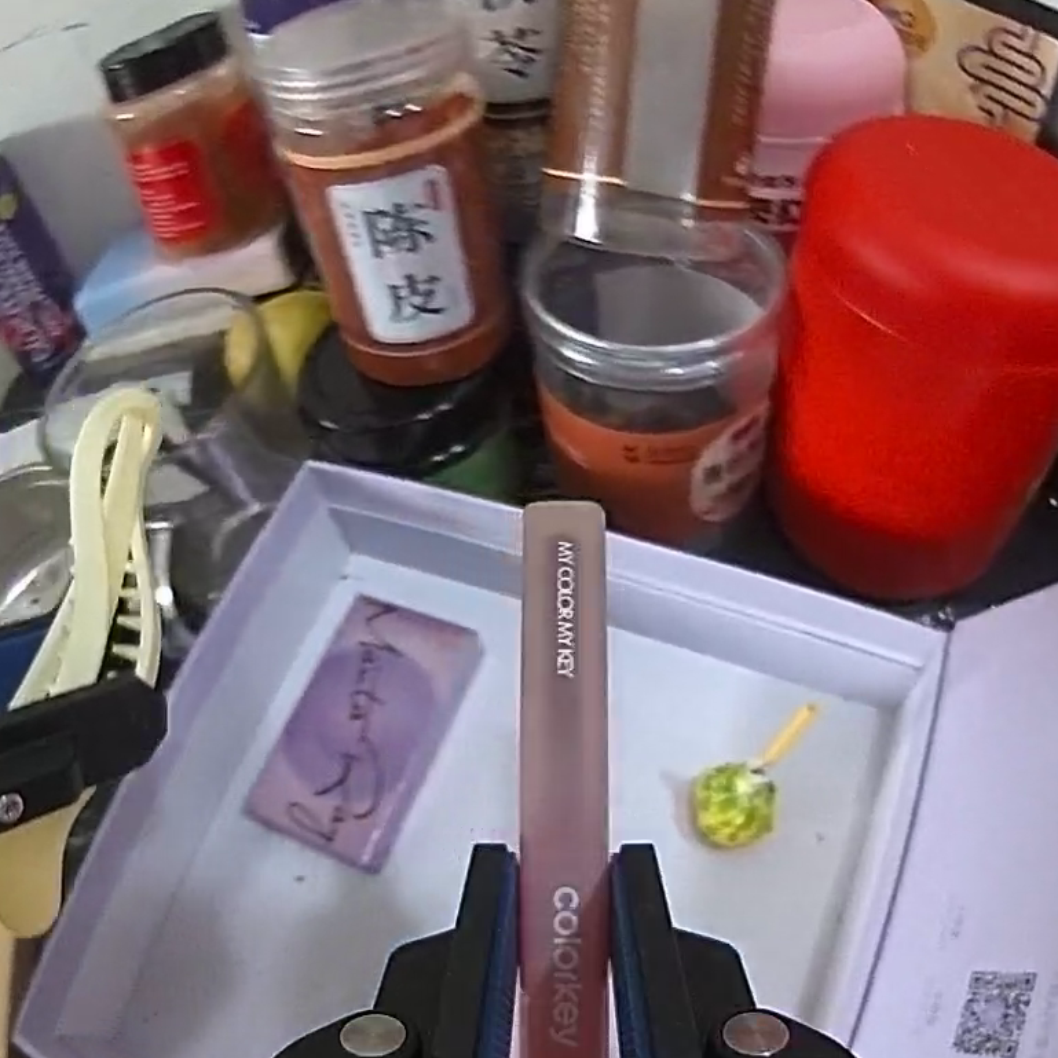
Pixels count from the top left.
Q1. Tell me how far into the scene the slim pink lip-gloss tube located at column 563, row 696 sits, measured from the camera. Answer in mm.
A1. 122 mm

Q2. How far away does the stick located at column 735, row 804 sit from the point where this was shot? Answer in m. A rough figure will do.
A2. 0.25 m

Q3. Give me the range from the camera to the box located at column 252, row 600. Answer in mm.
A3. 275 mm

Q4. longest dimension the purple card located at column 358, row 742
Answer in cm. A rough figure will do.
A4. 9 cm

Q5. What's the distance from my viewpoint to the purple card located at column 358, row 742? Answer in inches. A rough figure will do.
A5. 11 in

